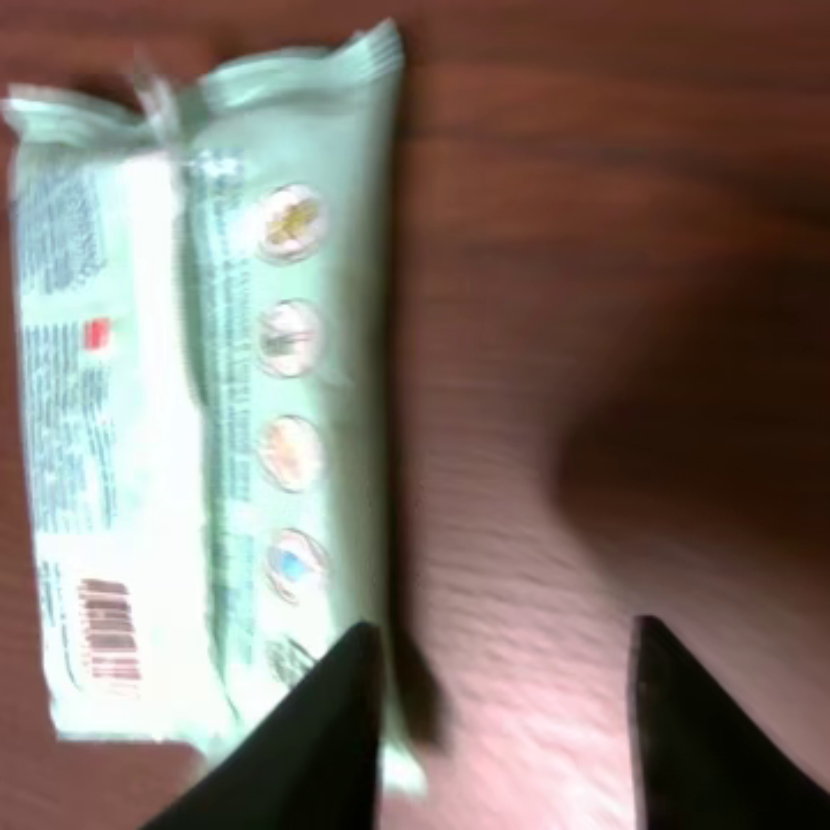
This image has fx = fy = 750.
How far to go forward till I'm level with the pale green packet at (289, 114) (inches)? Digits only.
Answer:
2.5
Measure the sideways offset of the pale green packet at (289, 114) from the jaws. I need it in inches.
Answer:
1.4 to the left
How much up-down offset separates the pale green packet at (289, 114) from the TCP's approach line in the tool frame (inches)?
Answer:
2.5 up
